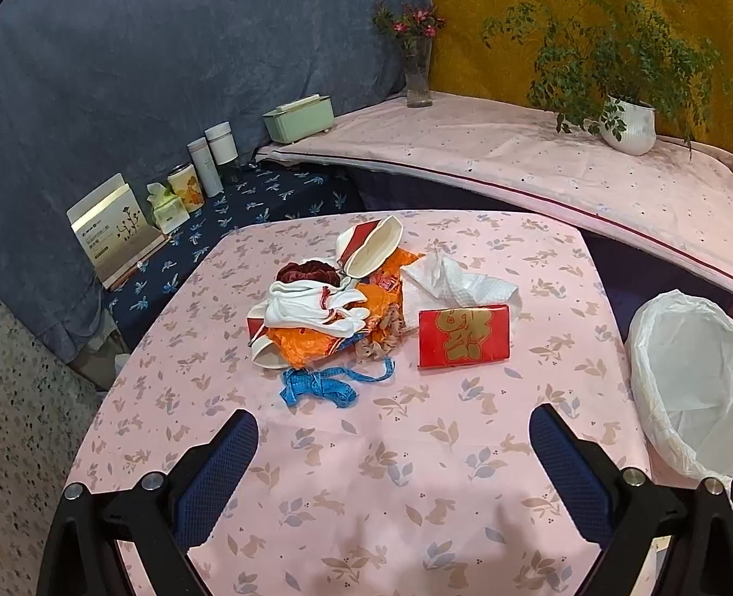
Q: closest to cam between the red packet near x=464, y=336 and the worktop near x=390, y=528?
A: worktop
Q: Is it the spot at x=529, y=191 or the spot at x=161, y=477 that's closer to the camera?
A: spot at x=161, y=477
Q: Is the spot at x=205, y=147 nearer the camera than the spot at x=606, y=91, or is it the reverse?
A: spot at x=606, y=91
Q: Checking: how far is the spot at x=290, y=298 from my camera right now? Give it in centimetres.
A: 31.5
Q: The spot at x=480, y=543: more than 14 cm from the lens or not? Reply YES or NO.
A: YES
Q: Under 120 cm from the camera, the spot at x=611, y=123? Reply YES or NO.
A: YES
